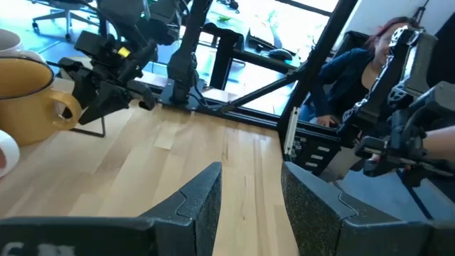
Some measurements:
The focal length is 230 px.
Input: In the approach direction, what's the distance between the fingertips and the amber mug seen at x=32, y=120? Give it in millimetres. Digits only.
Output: 224
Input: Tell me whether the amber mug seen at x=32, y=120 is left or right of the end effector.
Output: left
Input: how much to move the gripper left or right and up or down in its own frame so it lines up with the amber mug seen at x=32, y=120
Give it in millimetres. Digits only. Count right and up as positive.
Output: [-303, -46]
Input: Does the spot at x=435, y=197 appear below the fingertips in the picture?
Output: yes
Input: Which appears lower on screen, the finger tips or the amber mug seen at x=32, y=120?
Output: the finger tips
